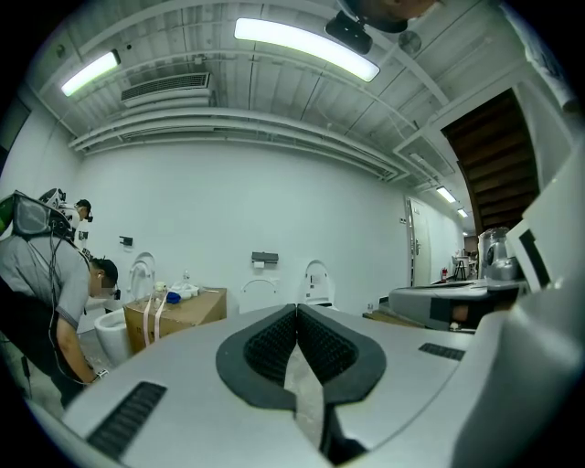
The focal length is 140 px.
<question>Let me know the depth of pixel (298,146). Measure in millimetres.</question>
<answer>Pixel (298,146) sits about 1707 millimetres away.</answer>
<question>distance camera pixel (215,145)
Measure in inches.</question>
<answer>Pixel (215,145) sits about 59.7 inches away.</answer>
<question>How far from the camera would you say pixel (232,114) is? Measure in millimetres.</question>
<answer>Roughly 1174 millimetres from the viewpoint.</answer>
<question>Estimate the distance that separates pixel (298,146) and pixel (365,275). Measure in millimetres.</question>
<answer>roughly 2079 millimetres</answer>
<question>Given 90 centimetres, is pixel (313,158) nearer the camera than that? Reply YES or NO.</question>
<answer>NO</answer>
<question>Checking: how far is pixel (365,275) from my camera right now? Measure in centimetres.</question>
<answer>It's 187.1 centimetres away.</answer>
